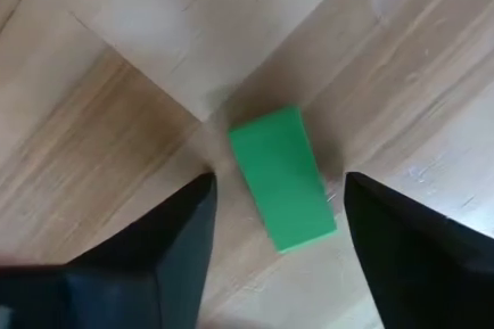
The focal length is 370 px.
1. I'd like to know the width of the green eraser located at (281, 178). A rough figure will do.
Close to 0.02 m.
